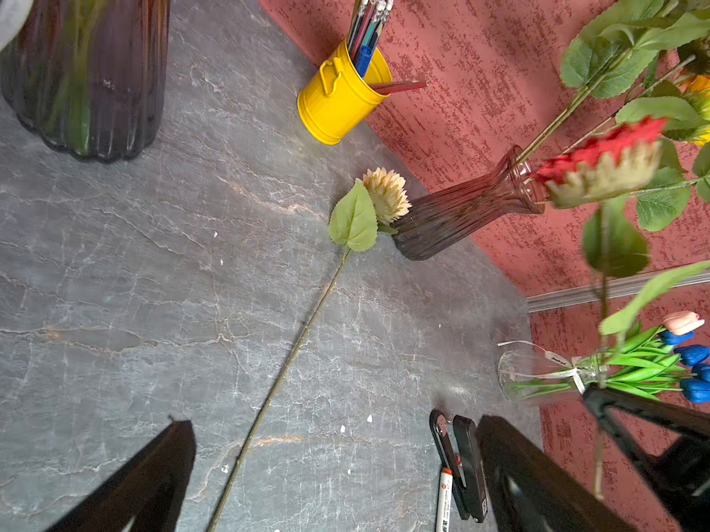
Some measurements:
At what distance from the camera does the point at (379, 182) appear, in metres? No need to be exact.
That's 0.46 metres.
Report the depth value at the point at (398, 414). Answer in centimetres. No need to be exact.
It's about 44 centimetres away.
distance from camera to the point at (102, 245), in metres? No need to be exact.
About 0.24 metres.
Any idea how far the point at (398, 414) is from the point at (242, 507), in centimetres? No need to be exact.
I get 24 centimetres.
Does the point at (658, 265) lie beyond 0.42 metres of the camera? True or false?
True
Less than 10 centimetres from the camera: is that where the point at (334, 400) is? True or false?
False
